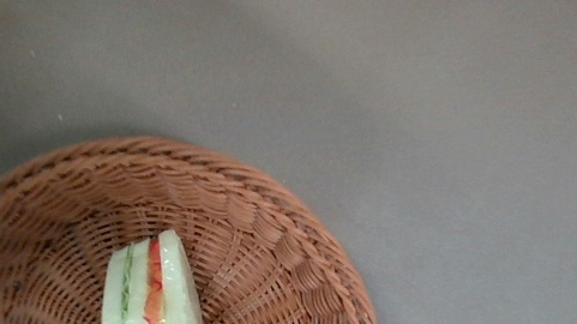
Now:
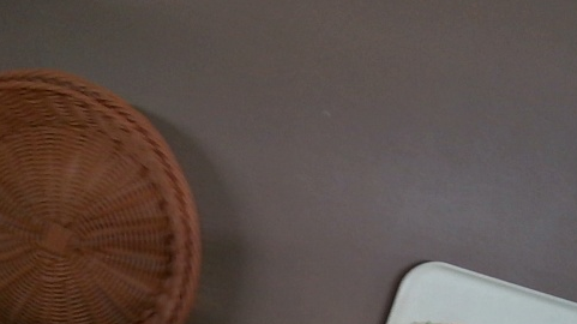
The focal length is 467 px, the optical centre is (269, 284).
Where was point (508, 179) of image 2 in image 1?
out of view
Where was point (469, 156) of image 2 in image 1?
out of view
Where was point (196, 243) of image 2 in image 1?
out of view
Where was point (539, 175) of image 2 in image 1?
out of view
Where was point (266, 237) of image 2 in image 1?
out of view
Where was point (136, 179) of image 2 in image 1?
out of view
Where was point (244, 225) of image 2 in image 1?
out of view
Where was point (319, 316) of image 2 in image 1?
out of view
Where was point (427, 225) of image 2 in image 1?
out of view
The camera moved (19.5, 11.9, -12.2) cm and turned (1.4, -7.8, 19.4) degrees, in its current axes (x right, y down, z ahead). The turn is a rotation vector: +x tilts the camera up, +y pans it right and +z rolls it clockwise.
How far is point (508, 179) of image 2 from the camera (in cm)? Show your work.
Match in image 1: out of view, so can't triangulate
Estimated depth ≈ 42.6 cm
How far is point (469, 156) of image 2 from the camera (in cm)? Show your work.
Match in image 1: out of view, so can't triangulate
Estimated depth ≈ 42.5 cm
